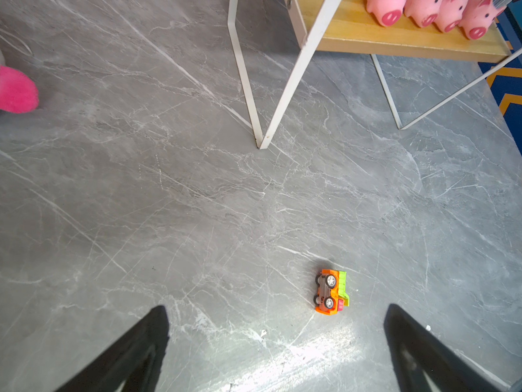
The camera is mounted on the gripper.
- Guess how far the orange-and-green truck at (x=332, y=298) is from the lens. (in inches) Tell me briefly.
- The distance from the camera to the orange-and-green truck at (x=332, y=298) is 10.0 inches.
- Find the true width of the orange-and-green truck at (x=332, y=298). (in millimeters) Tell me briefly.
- The orange-and-green truck at (x=332, y=298) has a width of 33 millimeters.
